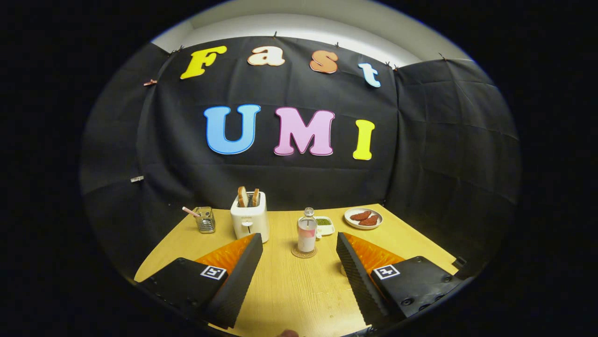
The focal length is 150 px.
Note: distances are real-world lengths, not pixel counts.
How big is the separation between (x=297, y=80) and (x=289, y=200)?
0.83 m

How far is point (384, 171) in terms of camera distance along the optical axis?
1081mm

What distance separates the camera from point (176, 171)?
65.0 cm

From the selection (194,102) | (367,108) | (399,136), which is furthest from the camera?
(399,136)

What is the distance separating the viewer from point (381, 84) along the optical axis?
0.94 m

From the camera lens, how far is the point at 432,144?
803 mm

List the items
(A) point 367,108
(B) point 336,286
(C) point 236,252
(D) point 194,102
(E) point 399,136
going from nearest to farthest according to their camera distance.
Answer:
(C) point 236,252, (B) point 336,286, (D) point 194,102, (A) point 367,108, (E) point 399,136

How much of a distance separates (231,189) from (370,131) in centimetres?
99.1

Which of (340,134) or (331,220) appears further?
(340,134)

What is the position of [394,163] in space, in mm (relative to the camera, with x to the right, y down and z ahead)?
(747, -105, 1105)

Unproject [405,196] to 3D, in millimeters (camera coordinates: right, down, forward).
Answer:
(815, 198, 1021)

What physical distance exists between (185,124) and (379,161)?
4.303 feet

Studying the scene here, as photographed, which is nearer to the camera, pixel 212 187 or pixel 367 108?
pixel 212 187

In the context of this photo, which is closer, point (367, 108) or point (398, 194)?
point (367, 108)

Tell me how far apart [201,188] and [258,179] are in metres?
0.34

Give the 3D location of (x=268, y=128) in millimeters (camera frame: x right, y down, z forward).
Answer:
(-187, -281, 773)

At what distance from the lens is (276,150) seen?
0.81 metres

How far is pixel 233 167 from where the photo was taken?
0.76 m

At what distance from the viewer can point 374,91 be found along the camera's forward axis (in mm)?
924

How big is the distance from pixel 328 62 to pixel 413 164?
1.06m

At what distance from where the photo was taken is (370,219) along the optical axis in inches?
26.60

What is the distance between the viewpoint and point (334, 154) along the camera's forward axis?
0.91 metres

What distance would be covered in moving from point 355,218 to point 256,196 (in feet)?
1.57
